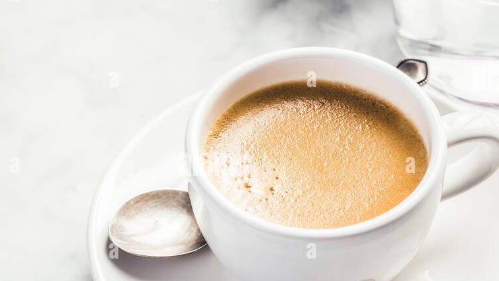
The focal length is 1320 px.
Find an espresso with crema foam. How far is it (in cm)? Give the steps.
Pixel: (315, 156)
Endpoints: (203, 152), (426, 159)
Span in the image = √((426 - 203)² + (159 - 152)²) = 223 px
Real span ≈ 7.0 cm
Distance from the camera = focal length · real span / span in the image = 1320 · 7.0 / 223 = 41.4 cm
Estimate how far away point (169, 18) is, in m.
0.523
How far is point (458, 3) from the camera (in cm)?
46.1
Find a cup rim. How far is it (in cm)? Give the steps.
Pixel: (312, 232)
Endpoints: (186, 139), (442, 156)
Span in the image = √((442 - 186)² + (156 - 139)²) = 257 px
Real span ≈ 7.6 cm
Distance from the camera = focal length · real span / span in the image = 1320 · 7.6 / 257 = 39.0 cm
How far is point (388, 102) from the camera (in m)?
0.417
